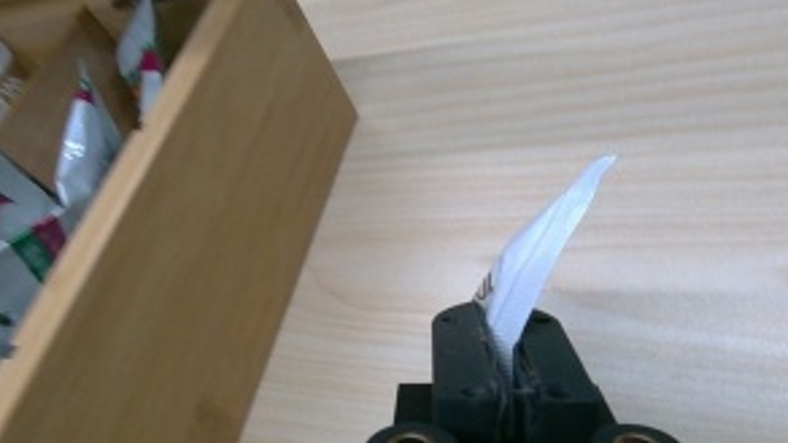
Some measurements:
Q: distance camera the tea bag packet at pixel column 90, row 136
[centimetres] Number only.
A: 18.2
